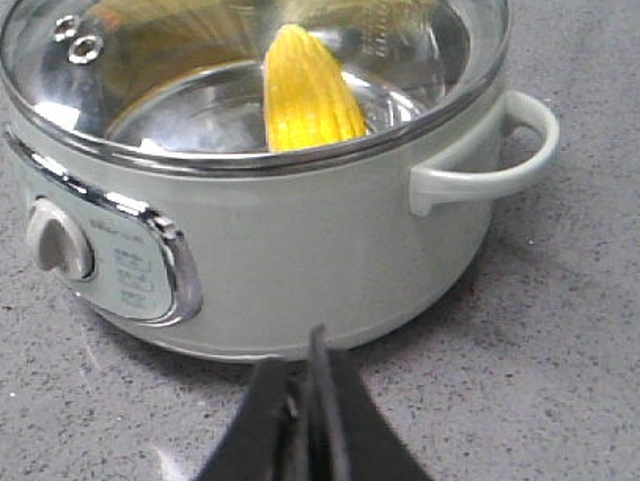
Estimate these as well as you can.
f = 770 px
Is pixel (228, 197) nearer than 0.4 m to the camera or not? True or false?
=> True
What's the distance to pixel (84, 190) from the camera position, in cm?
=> Around 30.8 cm
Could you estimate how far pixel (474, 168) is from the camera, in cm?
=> Around 32.9 cm
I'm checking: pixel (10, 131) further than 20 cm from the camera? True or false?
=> True
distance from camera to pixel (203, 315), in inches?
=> Around 13.2 in
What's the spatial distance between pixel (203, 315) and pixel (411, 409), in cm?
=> Around 11.0 cm
